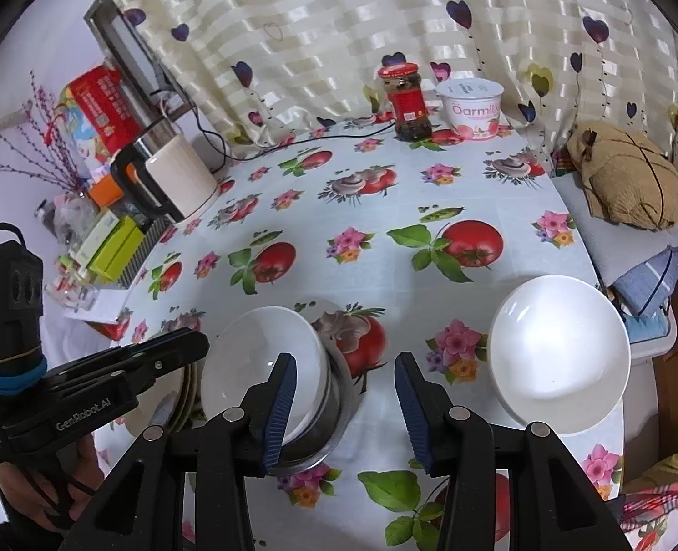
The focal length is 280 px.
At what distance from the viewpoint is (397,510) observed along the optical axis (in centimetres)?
15.1

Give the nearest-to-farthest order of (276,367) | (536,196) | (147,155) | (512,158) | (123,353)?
1. (276,367)
2. (123,353)
3. (536,196)
4. (512,158)
5. (147,155)

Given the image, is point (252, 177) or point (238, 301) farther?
point (252, 177)

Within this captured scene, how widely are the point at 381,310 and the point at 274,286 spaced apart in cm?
14.0

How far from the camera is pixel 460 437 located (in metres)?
0.07

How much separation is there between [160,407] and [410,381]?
30.6 centimetres

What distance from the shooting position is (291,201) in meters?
0.44

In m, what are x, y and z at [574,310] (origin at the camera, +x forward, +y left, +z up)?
(0.148, -0.169, -0.023)

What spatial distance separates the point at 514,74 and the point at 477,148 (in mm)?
175

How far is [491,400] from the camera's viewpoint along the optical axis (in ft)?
0.58

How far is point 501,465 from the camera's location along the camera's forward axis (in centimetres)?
6.0

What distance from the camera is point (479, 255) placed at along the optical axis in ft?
0.84

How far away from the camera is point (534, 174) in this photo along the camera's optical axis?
291 mm

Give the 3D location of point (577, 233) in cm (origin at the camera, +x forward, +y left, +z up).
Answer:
(21.6, -25.4, 4.8)

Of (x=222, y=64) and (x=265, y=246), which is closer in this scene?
(x=265, y=246)

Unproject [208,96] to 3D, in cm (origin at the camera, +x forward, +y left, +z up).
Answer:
(47.6, 28.6, 39.6)

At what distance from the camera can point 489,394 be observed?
0.18 meters

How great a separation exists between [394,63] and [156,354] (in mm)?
549

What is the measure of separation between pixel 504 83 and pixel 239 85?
544 millimetres

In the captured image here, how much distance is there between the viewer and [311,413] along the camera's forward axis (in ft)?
0.53

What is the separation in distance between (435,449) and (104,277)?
0.78m

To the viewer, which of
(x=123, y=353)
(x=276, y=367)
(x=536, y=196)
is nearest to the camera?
(x=276, y=367)

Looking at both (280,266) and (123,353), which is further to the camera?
(280,266)
